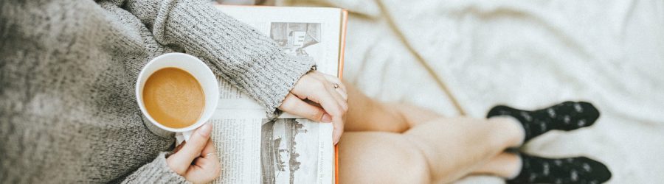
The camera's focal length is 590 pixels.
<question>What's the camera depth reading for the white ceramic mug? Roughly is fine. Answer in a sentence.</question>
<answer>It's 68 centimetres away.</answer>
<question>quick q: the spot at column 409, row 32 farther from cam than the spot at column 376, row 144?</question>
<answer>Yep.</answer>
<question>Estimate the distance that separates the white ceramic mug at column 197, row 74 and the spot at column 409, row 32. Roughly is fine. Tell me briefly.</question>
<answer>Roughly 53 centimetres in a straight line.</answer>
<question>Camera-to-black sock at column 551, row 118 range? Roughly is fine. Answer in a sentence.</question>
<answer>It's roughly 108 centimetres from the lens.</answer>
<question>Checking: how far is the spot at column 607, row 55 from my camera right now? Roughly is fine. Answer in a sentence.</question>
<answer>It's roughly 110 centimetres from the lens.</answer>
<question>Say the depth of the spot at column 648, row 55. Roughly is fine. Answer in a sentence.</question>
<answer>I'd estimate 110 centimetres.</answer>
